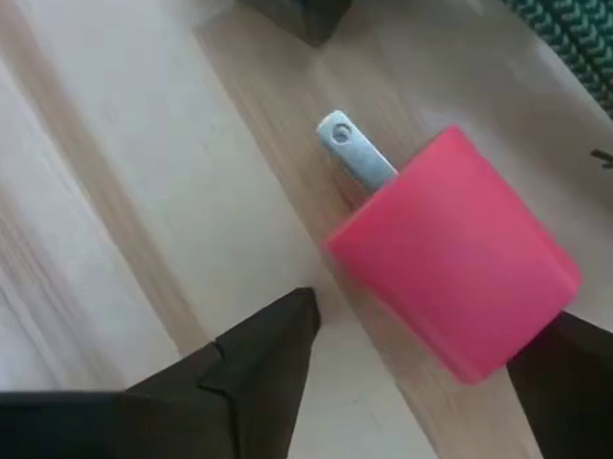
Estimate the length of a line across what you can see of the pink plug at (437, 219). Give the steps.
Real span ≈ 3.0 cm
Edge pixels: (365, 287), (493, 167)
Span in pixels = √((493 − 365)² + (287 − 167)²) = 175 px
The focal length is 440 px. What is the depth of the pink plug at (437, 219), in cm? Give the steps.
Depth = focal length × real span ÷ span in pixels = 440 × 3.0 ÷ 175 = 7.5 cm
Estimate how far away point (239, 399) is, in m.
0.061
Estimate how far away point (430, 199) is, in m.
0.073
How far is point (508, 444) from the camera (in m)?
0.113
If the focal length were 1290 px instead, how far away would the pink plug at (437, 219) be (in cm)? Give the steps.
Depth = focal length × real span ÷ span in pixels = 1290 × 3.0 ÷ 175 = 22.1 cm
